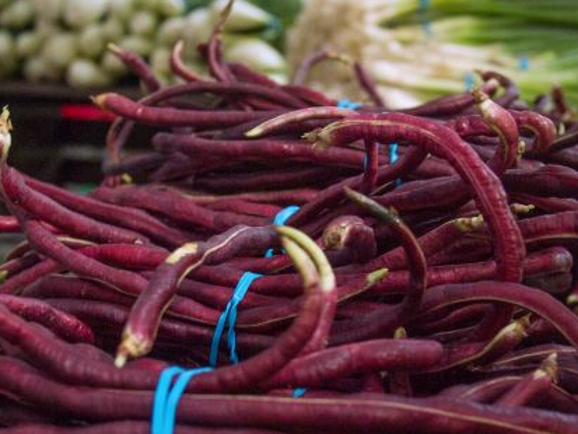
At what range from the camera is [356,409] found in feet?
3.09

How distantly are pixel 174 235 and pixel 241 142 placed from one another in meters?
0.18

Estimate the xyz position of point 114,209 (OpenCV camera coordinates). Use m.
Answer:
(-0.24, -0.01, 1.34)

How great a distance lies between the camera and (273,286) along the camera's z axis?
3.71ft

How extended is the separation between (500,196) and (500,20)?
82.7 inches

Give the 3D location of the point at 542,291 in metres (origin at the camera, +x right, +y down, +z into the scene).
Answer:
(0.28, 0.08, 1.08)

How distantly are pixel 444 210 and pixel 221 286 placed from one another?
1.03 feet

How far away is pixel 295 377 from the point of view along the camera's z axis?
99 centimetres

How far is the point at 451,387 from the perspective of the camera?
1071 mm

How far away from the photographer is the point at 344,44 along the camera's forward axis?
3.00m

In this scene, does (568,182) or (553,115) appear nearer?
(568,182)

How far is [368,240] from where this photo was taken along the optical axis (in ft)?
3.69

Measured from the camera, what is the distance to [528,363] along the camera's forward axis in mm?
1114

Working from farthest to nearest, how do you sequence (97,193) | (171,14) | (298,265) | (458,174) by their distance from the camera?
(171,14) > (97,193) > (458,174) > (298,265)

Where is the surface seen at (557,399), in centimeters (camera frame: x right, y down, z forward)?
(28, 19, 101)

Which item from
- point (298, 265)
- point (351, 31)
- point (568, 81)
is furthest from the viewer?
point (351, 31)

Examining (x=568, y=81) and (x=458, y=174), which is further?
(x=568, y=81)

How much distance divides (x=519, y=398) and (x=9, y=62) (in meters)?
3.33

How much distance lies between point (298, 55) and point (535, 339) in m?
2.14

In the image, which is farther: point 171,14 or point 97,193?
point 171,14

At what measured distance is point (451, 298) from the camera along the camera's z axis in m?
1.09

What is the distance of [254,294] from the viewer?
1.13 meters

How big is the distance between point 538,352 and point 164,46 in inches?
110
